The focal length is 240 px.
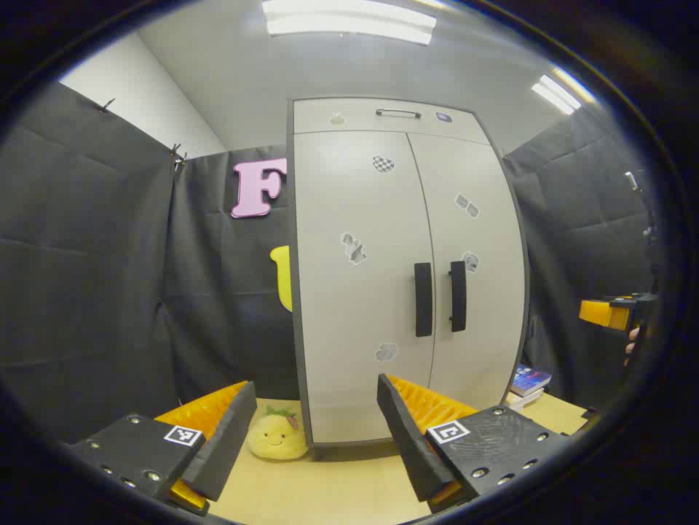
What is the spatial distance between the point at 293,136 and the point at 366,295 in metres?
0.423

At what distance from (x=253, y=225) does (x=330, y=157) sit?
0.609 metres

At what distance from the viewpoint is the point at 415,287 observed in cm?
43.8

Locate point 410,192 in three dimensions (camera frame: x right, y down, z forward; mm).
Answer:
(131, -165, 457)

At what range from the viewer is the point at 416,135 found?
0.483 metres

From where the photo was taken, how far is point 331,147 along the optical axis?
0.453m

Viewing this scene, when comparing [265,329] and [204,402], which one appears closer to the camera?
[204,402]

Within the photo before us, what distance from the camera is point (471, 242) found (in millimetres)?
460

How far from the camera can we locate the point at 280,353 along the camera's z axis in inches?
34.43

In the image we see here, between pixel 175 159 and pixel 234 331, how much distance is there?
1113mm

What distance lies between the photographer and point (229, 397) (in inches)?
4.16

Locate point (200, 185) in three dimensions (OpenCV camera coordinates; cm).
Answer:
(-71.5, -44.2, 91.7)

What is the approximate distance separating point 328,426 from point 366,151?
704 millimetres

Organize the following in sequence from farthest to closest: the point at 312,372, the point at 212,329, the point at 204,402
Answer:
the point at 212,329 → the point at 312,372 → the point at 204,402

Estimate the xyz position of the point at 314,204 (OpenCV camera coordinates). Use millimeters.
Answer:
(-66, -127, 433)

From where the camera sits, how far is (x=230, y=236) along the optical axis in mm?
901

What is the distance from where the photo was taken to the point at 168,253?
0.815 metres

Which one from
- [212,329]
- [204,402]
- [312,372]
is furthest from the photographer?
[212,329]

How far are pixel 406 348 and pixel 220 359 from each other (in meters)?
0.825

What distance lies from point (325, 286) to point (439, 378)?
34.5 cm

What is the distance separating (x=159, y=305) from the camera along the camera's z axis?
0.738 metres

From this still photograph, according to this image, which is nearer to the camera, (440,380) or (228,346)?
(440,380)

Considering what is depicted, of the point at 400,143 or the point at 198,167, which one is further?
the point at 198,167
